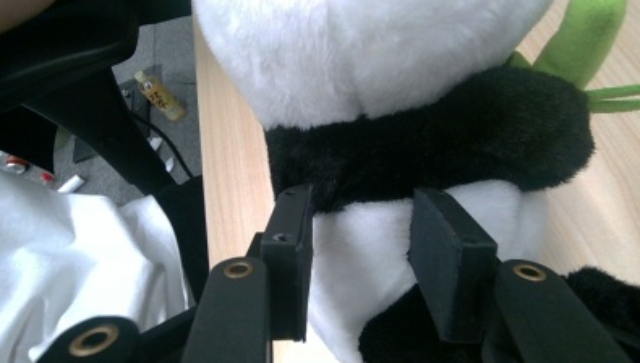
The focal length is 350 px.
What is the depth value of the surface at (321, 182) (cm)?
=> ~13.6 cm.
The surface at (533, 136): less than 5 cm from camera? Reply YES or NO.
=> NO.
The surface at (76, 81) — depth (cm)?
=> ~36.5 cm.
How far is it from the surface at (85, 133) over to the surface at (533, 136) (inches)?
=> ~18.7 in.
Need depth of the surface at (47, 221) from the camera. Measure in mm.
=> ~328 mm.
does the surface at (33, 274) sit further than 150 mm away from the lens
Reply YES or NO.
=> YES.
